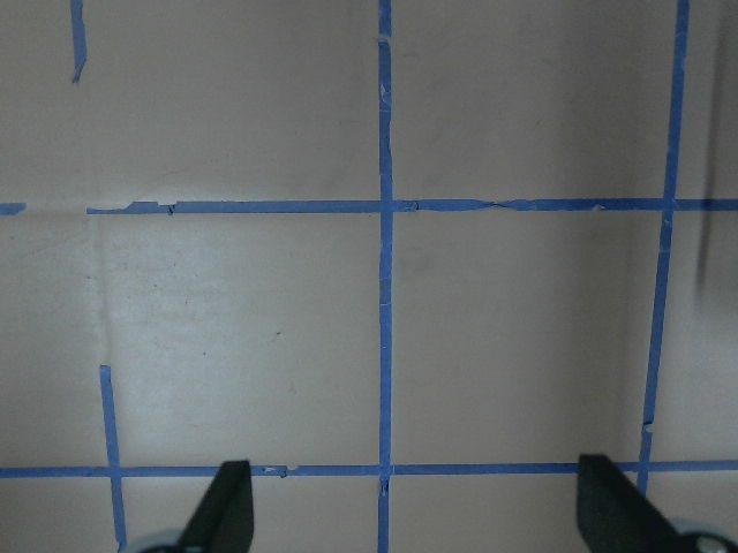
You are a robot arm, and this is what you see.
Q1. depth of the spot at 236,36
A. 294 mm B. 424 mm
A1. B

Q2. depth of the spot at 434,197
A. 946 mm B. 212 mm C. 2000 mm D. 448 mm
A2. D

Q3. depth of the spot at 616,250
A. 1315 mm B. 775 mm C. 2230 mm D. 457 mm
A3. D

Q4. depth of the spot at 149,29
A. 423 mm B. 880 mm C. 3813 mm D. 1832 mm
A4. A

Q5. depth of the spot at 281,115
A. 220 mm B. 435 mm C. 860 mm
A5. B

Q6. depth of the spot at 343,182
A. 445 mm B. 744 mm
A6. A

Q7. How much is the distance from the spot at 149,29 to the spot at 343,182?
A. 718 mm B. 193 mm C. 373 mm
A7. B

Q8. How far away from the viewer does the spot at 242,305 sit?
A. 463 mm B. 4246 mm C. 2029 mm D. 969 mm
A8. A

